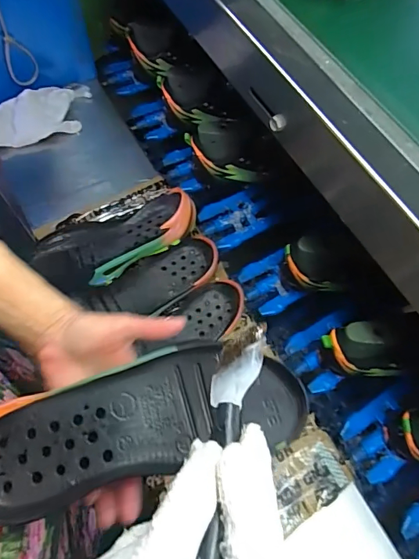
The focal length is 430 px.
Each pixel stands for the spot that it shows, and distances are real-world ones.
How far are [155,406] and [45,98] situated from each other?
651 mm

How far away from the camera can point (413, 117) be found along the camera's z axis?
36.2 centimetres

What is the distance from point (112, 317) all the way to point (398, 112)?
315mm

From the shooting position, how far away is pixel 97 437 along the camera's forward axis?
35.6 cm

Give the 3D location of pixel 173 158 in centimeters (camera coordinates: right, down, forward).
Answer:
(-7.1, -23.9, 81.6)

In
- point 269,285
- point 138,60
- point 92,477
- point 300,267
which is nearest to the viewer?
point 92,477

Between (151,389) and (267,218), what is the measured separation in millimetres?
497

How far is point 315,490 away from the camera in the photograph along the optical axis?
0.601 metres

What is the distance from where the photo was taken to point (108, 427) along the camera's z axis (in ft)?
1.177

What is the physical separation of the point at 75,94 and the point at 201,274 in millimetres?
455

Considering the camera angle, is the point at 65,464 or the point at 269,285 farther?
the point at 269,285

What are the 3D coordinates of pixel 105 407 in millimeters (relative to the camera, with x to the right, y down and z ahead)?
(-84, 100, 363)

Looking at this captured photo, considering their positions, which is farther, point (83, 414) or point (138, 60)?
point (138, 60)

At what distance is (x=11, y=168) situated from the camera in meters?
0.814

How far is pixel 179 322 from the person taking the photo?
1.195 feet

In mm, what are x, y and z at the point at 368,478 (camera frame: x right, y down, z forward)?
(230, 281, 649)

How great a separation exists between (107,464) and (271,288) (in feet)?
1.441

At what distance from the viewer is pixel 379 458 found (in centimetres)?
65.7

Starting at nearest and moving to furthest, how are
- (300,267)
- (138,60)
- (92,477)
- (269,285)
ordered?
(92,477)
(300,267)
(269,285)
(138,60)

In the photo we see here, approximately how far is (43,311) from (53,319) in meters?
0.011

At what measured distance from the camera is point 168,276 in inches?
26.61

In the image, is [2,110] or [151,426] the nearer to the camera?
[151,426]

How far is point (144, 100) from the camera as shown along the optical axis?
2.866 feet
